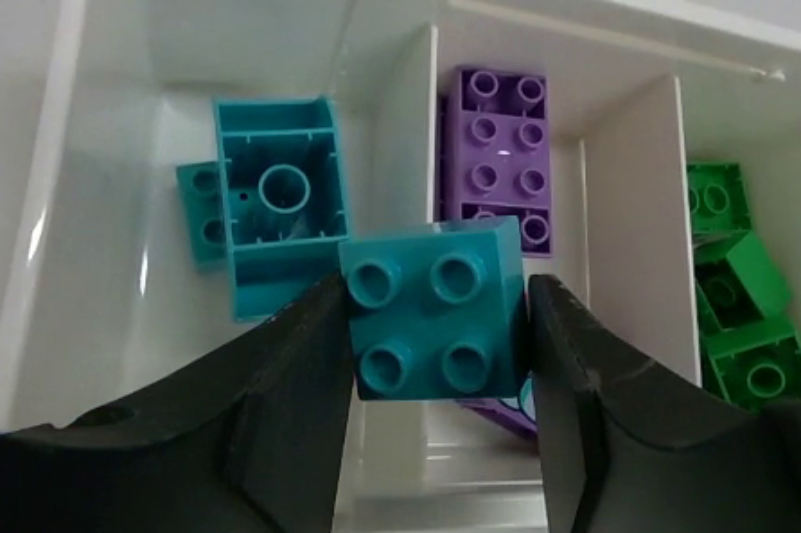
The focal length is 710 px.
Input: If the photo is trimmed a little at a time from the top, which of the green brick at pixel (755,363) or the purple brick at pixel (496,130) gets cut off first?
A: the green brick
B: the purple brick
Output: B
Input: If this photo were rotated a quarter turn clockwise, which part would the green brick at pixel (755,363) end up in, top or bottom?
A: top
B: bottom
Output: B
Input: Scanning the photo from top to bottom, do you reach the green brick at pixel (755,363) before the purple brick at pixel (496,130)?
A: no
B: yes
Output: A
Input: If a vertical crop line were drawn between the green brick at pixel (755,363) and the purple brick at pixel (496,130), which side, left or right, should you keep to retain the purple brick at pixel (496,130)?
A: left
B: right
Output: A
